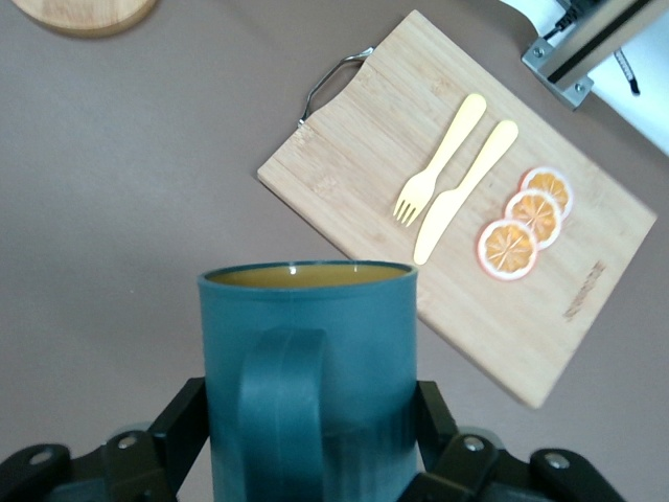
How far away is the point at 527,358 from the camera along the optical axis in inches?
14.37

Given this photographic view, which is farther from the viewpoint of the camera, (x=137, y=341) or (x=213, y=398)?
(x=137, y=341)

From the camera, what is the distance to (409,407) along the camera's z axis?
13.2 cm

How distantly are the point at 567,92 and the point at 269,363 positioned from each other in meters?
0.466

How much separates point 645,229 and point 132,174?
497 millimetres

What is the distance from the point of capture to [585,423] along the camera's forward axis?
1.243 feet

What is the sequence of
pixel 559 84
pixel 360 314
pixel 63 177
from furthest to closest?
pixel 559 84 > pixel 63 177 > pixel 360 314

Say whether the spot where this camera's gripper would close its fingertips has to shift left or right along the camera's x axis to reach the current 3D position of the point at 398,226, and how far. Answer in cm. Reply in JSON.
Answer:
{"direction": "right", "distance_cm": 6.5}

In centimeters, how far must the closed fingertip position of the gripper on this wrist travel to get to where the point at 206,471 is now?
21.5

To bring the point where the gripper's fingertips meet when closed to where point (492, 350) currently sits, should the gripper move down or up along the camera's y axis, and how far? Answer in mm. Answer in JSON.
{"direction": "down", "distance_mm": 23}

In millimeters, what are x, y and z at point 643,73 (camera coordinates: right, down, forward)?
(359, -214, 473)

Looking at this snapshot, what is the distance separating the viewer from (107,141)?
0.354 m

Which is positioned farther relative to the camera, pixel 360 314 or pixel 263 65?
pixel 263 65

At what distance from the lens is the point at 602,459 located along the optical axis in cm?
37.5

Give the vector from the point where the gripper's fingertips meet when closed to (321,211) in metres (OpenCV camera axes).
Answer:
(-0.004, -0.101, 0.193)

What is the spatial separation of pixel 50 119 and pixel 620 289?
1.842 feet

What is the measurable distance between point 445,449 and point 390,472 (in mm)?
25

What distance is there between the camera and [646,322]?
40.7cm

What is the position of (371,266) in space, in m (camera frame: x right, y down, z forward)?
(0.013, 0.004, 0.158)

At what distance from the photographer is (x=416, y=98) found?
1.279 feet

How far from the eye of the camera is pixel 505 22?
0.437 metres

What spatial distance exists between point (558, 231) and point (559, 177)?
0.184ft

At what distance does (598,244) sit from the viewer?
1.298ft

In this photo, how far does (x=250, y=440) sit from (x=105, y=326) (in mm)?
288

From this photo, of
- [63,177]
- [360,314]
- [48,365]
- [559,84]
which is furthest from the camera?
[559,84]

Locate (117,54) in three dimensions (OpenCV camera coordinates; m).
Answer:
(-0.202, -0.184, 0.368)

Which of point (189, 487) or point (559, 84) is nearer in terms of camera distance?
point (189, 487)
